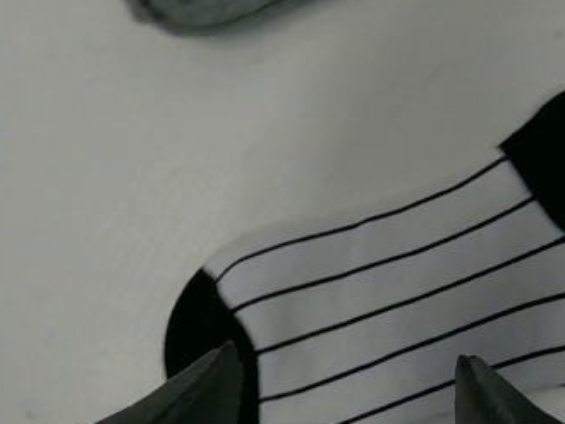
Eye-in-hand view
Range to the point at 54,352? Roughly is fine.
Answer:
approx. 0.29 m
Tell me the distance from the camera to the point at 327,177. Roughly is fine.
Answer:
approx. 0.26 m
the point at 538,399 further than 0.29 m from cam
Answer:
no
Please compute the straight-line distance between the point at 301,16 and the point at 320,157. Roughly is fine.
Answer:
approx. 0.06 m
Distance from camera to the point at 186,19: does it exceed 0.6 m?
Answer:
no
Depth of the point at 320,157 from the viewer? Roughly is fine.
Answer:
approx. 0.26 m
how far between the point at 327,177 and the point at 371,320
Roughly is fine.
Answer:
approx. 0.06 m
